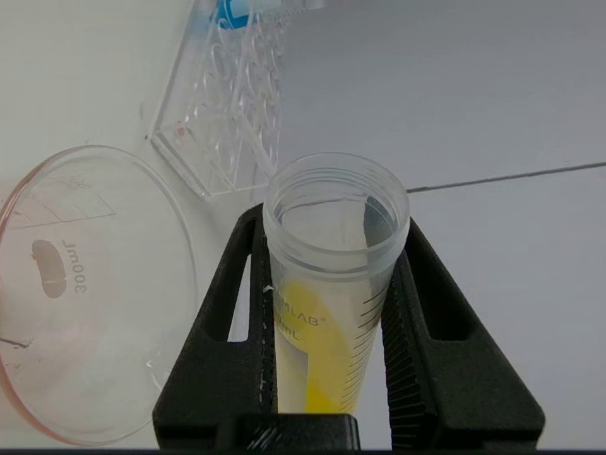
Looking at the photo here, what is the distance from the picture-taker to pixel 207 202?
38.8cm

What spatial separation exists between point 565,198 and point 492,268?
87 millimetres

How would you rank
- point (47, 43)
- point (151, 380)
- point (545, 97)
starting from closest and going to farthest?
point (47, 43) → point (151, 380) → point (545, 97)

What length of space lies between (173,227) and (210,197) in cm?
7.6

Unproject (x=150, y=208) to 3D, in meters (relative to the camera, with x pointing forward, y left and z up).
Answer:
(0.301, 0.113, 0.014)

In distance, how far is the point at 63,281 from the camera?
217mm

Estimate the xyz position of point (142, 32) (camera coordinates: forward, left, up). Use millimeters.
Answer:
(315, 125, 151)

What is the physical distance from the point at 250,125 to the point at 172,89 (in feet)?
0.474

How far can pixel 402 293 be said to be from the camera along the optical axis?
0.309ft

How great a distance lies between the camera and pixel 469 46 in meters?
0.471

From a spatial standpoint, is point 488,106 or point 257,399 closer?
point 257,399

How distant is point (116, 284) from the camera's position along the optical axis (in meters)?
0.256

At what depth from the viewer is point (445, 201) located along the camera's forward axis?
1.293 feet

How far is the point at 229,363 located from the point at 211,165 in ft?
1.109

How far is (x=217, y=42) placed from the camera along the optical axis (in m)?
0.419

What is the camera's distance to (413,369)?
0.077 metres

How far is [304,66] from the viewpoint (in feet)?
1.840

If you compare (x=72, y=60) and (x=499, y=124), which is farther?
(x=499, y=124)

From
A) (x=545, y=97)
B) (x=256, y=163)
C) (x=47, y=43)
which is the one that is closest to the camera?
(x=47, y=43)

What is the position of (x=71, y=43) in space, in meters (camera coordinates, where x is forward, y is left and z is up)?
(0.243, 0.140, 0.111)

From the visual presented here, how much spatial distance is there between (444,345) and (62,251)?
21.2 centimetres

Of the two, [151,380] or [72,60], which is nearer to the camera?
[72,60]

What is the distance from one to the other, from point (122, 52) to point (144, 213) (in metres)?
0.115
